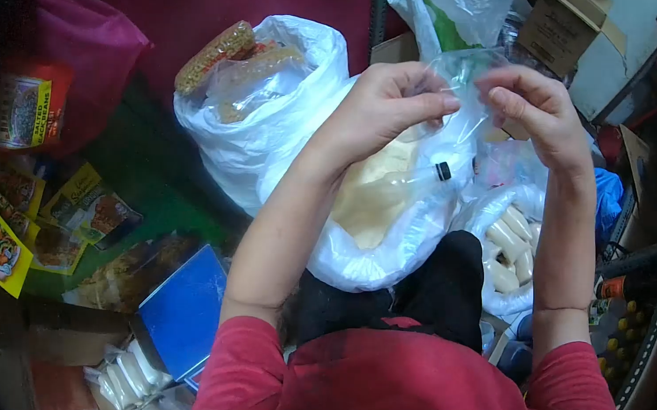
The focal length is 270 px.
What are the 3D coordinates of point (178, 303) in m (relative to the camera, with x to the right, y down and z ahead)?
(-0.413, 0.254, 0.617)

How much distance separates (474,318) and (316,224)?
41.1cm

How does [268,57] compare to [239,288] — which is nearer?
[239,288]

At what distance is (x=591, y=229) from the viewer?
0.180 m

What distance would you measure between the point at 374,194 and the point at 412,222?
110 mm

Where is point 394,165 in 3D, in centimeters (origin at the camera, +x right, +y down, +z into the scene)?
(12.2, -7.5, 49.8)

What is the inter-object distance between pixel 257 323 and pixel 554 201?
1.086 ft

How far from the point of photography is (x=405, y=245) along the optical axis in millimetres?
383

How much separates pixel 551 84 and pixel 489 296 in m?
0.572

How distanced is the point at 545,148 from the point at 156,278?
839mm

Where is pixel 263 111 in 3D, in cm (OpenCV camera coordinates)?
(-10.3, -14.2, 39.2)

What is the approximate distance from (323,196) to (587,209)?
0.261 meters

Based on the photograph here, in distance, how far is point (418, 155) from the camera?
0.459m

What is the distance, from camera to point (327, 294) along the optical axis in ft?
1.649

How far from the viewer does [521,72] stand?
0.160 m

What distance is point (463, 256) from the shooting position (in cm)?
53.6

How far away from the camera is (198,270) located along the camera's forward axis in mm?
619

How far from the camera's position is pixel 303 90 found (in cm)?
39.9

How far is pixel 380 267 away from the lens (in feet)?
1.191
